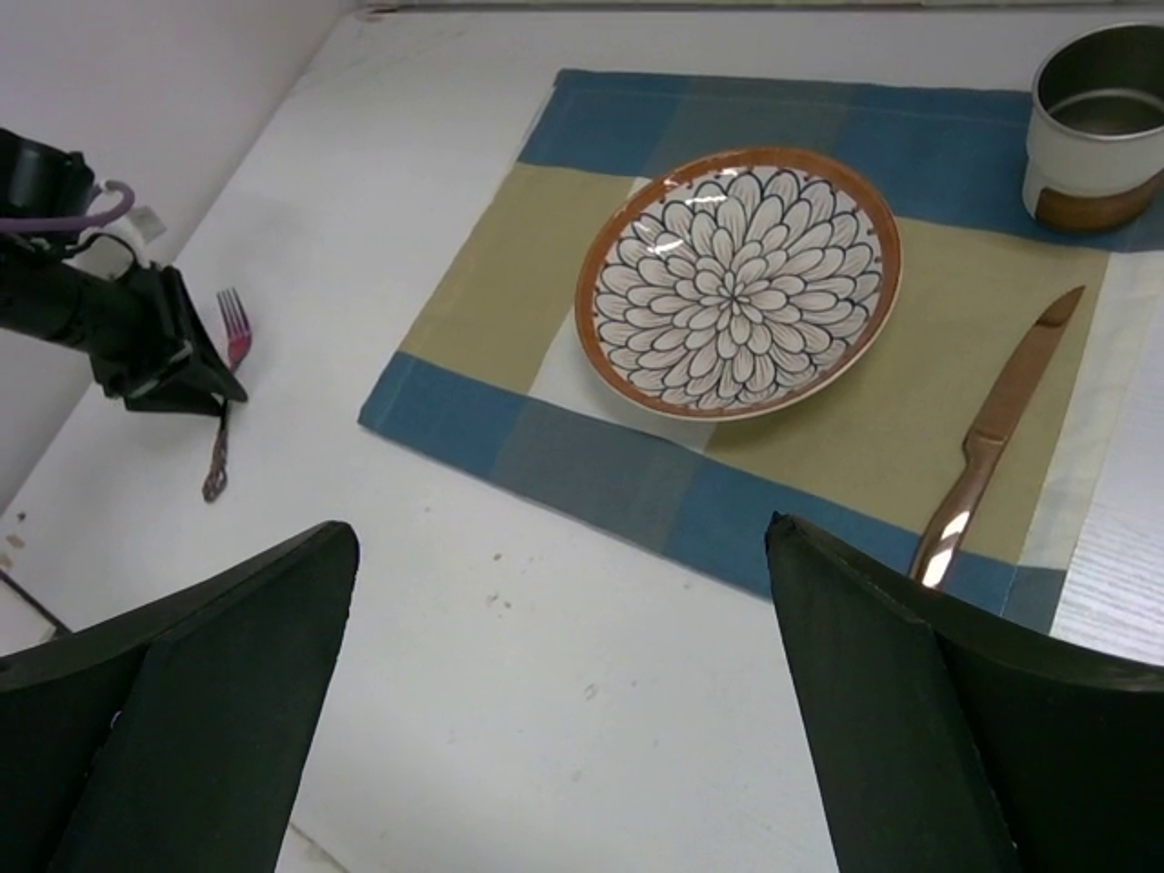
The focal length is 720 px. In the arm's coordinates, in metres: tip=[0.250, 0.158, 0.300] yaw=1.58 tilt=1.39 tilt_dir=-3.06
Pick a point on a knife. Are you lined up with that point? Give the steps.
Knife: pixel (992, 428)
Where the gripper would land if it went straight down: (766, 712)
Offset right in the image ≈ 0.140 m
Offset up in the image ≈ 0.137 m
Image right, in the arm's axes = (cos(yaw), sin(yaw)) = (cos(1.58), sin(1.58)) = (-0.009, 1.000)
Image up, in the arm's axes = (-sin(yaw), cos(yaw)) = (-1.000, -0.009)
Move = offset right * image right + offset up * image up = 0.140 * (-0.009, 1.000) + 0.137 * (-1.000, -0.009) = (-0.138, 0.139) m
Goal = tip + move = (0.250, 0.158) + (-0.138, 0.139) = (0.112, 0.297) m
Length of the move = sqrt((-0.138)^2 + 0.139^2) = 0.196 m
Lined up (within 0.02 m)? 0.196 >= 0.02, so no
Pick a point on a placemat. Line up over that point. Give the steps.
Placemat: pixel (491, 390)
Where the gripper would land if it went straight down: (766, 712)
Offset right in the image ≈ -0.166 m
Offset up in the image ≈ 0.230 m
Image right, in the arm's axes = (cos(yaw), sin(yaw)) = (cos(1.58), sin(1.58)) = (-0.009, 1.000)
Image up, in the arm's axes = (-sin(yaw), cos(yaw)) = (-1.000, -0.009)
Move = offset right * image right + offset up * image up = -0.166 * (-0.009, 1.000) + 0.230 * (-1.000, -0.009) = (-0.229, -0.168) m
Goal = tip + move = (0.250, 0.158) + (-0.229, -0.168) = (0.021, -0.010) m
Length of the move = sqrt((-0.229)^2 + (-0.168)^2) = 0.284 m
Lined up to begin with (within 0.02 m)? 0.284 >= 0.02, so no
